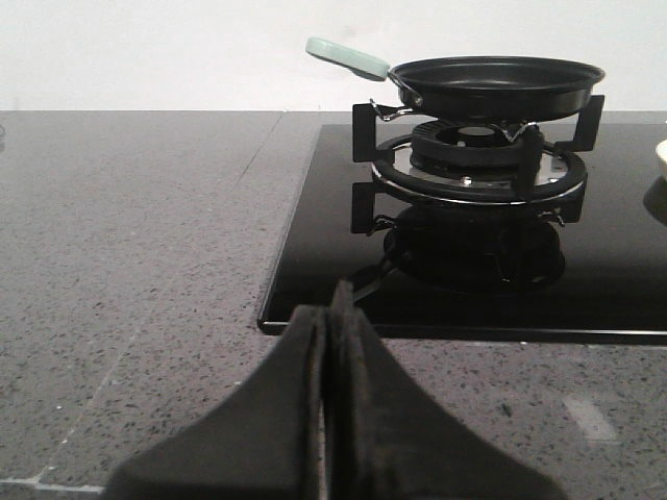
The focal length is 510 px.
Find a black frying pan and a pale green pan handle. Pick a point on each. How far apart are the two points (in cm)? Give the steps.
Black frying pan: at (519, 99), depth ≈ 33.8 cm
Pale green pan handle: at (369, 67), depth ≈ 36.7 cm
Difference across the image ≈ 10.1 cm
Depth difference = 36.7 − 33.8 = 2.9 cm
Straight-line distance = √(difference across the image² + depth difference²) = √(10.1² + 2.9²) = 10.5 cm
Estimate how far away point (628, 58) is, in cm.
66.6
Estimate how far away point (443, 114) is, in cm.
36.1
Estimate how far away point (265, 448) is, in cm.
6.1
